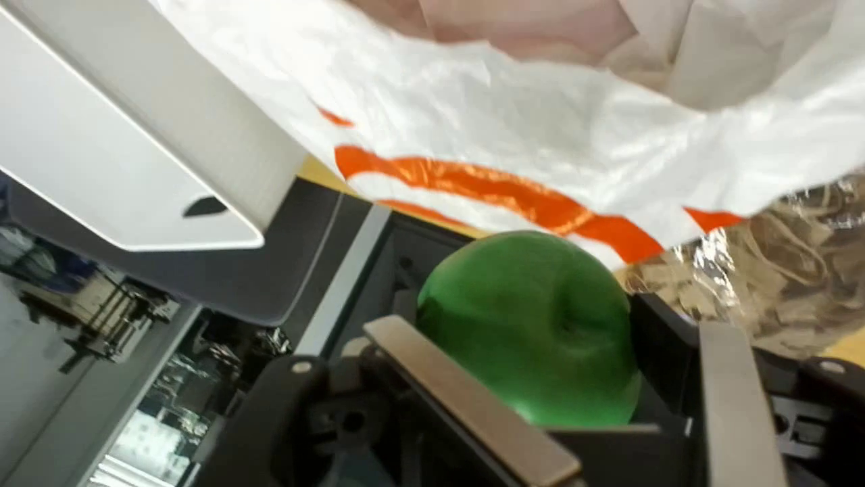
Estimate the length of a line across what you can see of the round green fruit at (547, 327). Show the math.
True span ≈ 6.9 cm
Edges: (457, 252), (635, 402)
Apparent span = √((635 - 457)² + (402 - 252)²) = 233 px
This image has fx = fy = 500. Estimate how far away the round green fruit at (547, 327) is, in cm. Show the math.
Depth = focal length × true span / apparent span = 500 × 6.9 / 233 = 14.8 cm
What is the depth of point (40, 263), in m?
3.253
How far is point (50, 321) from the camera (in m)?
3.720
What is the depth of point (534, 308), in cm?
13.9
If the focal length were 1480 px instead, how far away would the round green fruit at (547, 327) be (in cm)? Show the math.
Depth = focal length × true span / apparent span = 1480 × 6.9 / 233 = 43.8 cm
